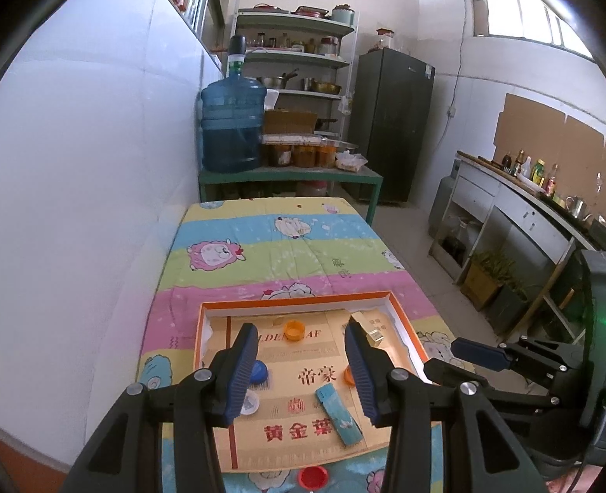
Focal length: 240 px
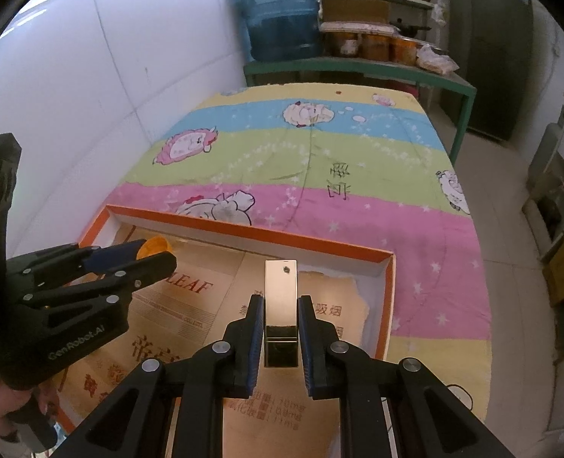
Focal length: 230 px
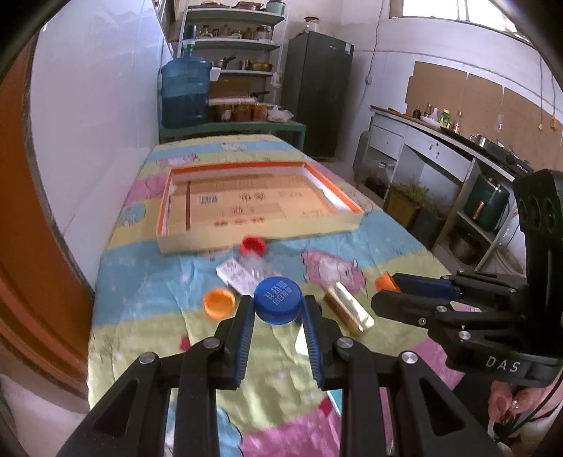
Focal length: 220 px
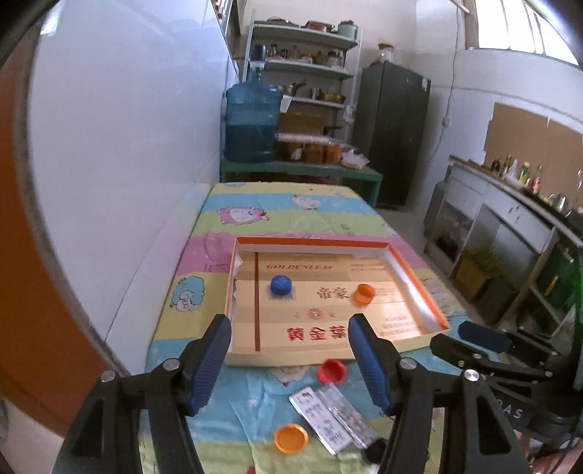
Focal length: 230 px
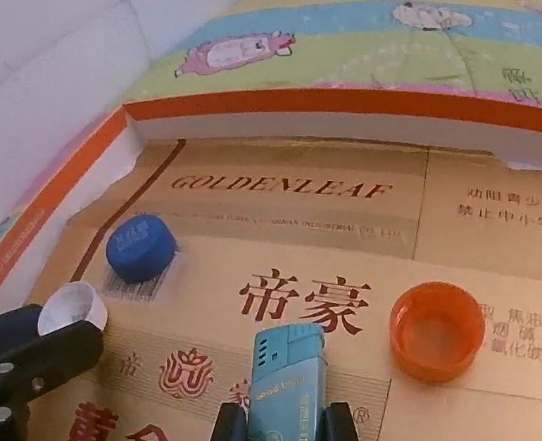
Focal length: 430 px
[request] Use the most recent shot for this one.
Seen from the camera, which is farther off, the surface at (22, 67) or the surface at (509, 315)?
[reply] surface at (22, 67)
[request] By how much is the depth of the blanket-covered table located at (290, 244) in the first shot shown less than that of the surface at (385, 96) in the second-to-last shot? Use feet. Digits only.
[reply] 3.8
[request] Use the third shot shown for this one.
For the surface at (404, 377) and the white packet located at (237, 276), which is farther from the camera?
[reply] white packet located at (237, 276)
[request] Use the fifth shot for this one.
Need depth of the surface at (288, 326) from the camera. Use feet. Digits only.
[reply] 0.4
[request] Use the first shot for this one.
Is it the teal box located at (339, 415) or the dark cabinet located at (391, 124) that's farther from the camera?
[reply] dark cabinet
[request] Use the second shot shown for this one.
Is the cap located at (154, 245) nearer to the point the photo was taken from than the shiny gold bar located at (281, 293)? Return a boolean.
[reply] False
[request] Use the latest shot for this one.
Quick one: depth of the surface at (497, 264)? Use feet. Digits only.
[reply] 0.5
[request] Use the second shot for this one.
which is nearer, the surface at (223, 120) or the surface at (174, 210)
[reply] surface at (174, 210)
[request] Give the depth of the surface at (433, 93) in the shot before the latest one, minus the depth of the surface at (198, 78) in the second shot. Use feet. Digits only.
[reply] 4.1
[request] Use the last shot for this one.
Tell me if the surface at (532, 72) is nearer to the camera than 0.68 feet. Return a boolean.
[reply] False
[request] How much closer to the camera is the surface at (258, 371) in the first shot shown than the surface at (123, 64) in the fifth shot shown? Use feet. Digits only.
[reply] 0.5
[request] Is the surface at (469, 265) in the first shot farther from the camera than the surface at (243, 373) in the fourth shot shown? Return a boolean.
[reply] True
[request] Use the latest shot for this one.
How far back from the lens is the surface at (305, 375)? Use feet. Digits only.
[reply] 0.4
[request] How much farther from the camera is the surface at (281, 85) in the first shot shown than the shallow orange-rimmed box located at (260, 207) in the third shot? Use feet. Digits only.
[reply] 4.3
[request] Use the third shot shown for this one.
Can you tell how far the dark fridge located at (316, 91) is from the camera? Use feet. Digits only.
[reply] 5.7
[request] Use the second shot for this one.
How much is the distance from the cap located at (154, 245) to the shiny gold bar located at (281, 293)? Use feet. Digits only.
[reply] 0.4
